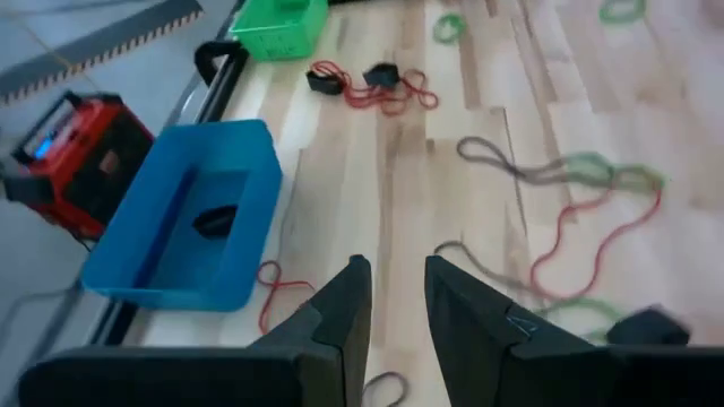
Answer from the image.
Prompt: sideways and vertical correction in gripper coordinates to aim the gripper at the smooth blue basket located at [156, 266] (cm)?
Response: left 22 centimeters, then down 13 centimeters

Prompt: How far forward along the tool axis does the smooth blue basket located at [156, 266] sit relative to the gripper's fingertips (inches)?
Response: roughly 9 inches

